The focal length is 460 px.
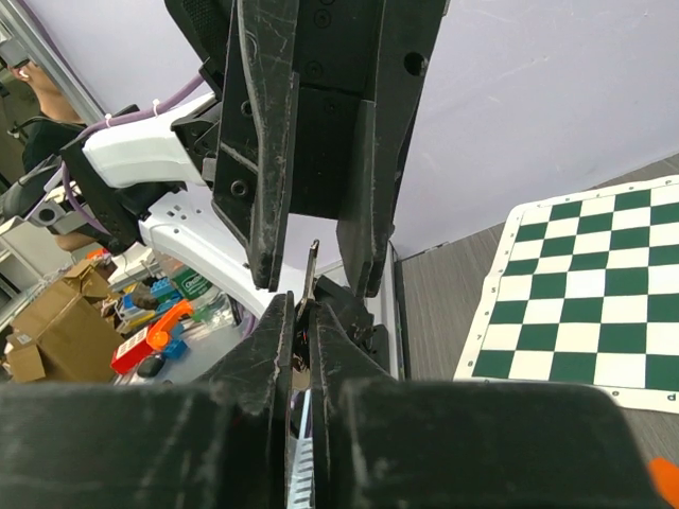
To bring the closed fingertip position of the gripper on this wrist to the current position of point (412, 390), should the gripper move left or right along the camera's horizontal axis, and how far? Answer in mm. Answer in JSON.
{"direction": "right", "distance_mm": 18}

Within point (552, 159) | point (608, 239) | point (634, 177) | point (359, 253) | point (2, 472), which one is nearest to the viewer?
point (2, 472)

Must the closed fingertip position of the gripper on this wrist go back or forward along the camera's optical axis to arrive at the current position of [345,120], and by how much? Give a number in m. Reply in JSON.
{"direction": "forward", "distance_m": 0.029}

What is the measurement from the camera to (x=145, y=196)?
1.558 feet

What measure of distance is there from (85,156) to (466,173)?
1.724 feet

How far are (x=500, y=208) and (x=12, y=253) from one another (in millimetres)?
4297

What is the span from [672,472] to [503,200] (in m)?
0.479

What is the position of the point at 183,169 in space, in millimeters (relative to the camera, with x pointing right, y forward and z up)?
(-128, 366, 69)

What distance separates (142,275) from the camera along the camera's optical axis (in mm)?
1306

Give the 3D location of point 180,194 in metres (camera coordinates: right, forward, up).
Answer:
(-0.174, 0.493, 0.066)

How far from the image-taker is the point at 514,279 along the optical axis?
56.5 centimetres

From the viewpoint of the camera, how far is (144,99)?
677 mm

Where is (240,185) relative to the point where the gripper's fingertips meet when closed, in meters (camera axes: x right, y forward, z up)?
(-0.026, 0.023, 0.044)

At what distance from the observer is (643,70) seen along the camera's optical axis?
0.624 meters

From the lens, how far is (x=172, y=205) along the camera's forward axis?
48.2 cm

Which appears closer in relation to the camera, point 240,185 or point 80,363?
point 240,185

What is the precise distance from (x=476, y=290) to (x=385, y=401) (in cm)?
58.0

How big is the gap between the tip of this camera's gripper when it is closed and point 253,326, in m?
0.650

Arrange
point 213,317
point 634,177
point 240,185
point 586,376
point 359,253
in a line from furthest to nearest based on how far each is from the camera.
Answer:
1. point 213,317
2. point 634,177
3. point 586,376
4. point 240,185
5. point 359,253

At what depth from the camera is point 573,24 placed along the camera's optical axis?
23.60 inches

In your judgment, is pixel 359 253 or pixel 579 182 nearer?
pixel 359 253

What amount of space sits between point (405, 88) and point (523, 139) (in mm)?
602

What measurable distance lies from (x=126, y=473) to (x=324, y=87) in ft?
0.533

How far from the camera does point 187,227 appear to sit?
18.53 inches

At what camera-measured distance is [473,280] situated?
0.603 m

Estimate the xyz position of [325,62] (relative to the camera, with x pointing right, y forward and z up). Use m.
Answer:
(-0.006, 0.169, 0.071)

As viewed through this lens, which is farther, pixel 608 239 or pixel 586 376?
pixel 608 239
